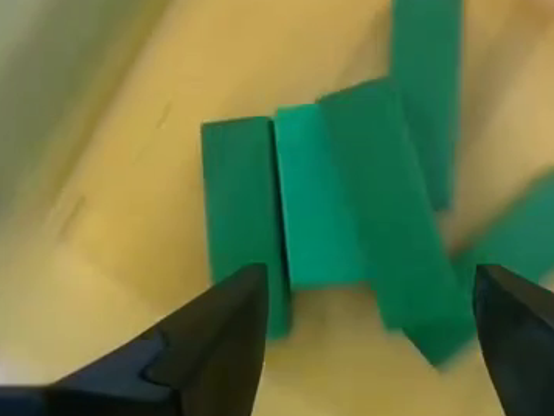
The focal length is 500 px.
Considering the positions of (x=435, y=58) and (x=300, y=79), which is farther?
(x=300, y=79)

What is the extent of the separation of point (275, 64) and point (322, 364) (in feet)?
0.355

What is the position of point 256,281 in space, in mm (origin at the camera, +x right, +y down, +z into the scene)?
(-4, 14, 96)

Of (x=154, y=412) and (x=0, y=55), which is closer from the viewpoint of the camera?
(x=154, y=412)

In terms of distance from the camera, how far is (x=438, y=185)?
151mm

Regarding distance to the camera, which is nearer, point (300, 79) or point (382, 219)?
point (382, 219)

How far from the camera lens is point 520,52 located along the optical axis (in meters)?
0.164

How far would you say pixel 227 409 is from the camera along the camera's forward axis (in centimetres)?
7.9

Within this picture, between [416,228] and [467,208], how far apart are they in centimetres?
3.5

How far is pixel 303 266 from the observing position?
158 millimetres

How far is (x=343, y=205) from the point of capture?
0.507 ft

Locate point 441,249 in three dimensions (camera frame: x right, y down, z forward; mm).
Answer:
(47, 12, 140)

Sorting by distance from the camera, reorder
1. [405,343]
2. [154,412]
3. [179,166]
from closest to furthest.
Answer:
[154,412] < [405,343] < [179,166]

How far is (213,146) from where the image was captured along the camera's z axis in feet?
0.560

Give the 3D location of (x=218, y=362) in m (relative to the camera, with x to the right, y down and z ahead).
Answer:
(-0.008, 0.022, 0.073)

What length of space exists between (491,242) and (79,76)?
154 millimetres

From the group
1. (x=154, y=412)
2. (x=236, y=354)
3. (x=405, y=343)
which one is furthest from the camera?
(x=405, y=343)

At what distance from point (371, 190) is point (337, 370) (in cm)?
6.6

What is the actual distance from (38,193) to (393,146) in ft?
0.460

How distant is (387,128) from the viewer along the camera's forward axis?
14.5cm

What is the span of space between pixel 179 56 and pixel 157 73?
0.010 metres

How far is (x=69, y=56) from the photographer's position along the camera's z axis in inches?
7.06

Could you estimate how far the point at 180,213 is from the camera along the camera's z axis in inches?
7.40
